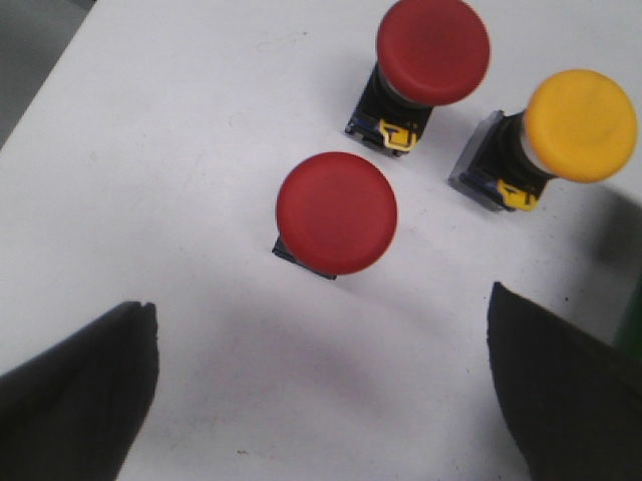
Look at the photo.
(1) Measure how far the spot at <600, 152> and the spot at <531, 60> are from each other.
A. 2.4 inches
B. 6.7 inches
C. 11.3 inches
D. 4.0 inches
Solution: D
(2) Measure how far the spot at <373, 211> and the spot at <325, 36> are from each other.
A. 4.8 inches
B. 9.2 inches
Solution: A
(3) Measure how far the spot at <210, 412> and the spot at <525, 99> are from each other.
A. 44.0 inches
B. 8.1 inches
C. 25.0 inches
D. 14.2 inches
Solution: B
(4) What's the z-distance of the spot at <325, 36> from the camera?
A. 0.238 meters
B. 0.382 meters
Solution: A
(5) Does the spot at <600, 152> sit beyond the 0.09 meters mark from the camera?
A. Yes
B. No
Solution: A
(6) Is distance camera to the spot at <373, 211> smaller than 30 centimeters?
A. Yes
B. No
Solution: A
